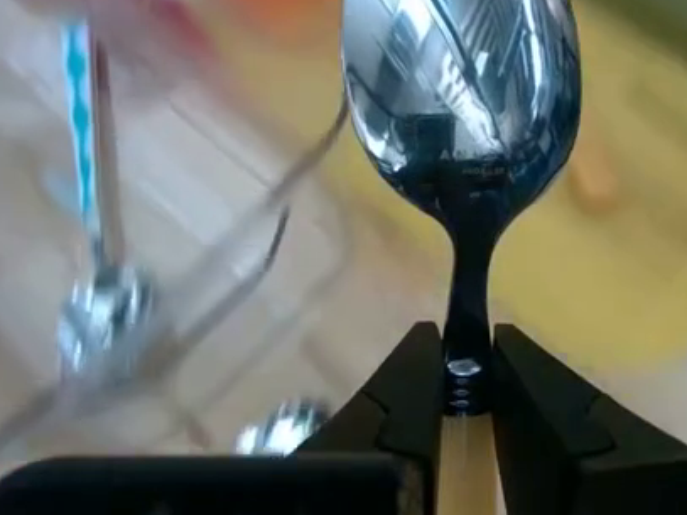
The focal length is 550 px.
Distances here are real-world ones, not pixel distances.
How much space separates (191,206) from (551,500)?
0.24 m

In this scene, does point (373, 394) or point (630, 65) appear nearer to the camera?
point (373, 394)

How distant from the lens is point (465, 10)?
95mm

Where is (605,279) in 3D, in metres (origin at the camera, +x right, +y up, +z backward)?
(0.120, -0.010, -0.239)

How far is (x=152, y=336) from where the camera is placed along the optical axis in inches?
10.20

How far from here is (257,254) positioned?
0.27 meters

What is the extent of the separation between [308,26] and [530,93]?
247mm

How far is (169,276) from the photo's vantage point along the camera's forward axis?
27.0 cm

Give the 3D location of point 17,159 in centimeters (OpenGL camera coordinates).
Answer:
(-16.8, 5.1, -30.6)

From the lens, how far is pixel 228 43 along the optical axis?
319mm

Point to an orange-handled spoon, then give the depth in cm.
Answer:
(456, 49), 9.7 cm

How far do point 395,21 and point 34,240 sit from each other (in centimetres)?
24.9

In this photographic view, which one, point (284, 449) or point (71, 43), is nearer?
point (284, 449)

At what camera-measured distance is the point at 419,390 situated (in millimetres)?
75

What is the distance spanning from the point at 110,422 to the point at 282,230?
0.11 metres

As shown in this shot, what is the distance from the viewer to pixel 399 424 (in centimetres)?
6.6

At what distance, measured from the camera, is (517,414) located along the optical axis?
78 mm
